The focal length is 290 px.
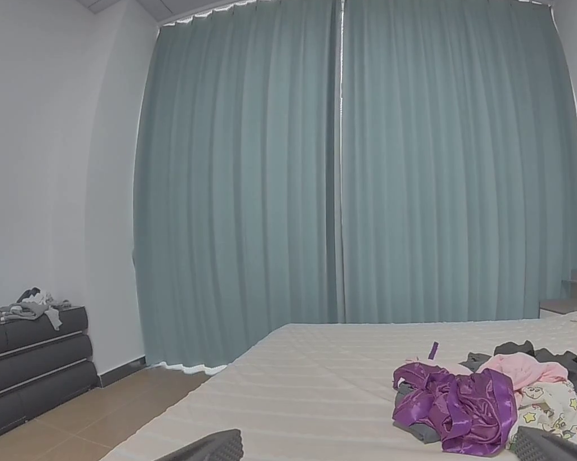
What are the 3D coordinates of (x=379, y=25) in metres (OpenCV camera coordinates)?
(0.543, -1.508, 1.864)

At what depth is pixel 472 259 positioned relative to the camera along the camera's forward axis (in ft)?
5.043

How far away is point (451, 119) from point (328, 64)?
2.946ft

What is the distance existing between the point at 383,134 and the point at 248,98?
0.974 m

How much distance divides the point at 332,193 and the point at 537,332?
1377 mm

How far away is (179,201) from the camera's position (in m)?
2.168

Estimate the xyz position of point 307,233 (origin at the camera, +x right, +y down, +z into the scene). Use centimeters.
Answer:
(12.0, 2.0, 186.5)

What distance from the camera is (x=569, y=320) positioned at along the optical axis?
0.925 meters

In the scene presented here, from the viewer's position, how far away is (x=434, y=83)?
1.712 metres

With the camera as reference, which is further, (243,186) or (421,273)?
(243,186)

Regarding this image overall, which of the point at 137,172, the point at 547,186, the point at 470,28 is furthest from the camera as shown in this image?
the point at 137,172

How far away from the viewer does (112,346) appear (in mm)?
1897

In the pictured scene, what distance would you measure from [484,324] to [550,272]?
0.833 metres

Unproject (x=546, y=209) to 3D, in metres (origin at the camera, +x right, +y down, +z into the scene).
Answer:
(1.640, -0.224, 1.430)

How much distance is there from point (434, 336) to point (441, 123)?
1365 millimetres

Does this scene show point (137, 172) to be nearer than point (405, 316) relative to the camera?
No

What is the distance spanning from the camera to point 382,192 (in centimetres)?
173.6

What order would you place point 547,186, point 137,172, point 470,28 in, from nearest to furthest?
point 547,186 → point 470,28 → point 137,172

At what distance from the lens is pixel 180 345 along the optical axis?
6.924 ft

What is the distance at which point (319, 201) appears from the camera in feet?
6.088

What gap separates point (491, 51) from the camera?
5.299 ft

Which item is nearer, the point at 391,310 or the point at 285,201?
the point at 391,310

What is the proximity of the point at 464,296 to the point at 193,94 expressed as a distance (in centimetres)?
239.9
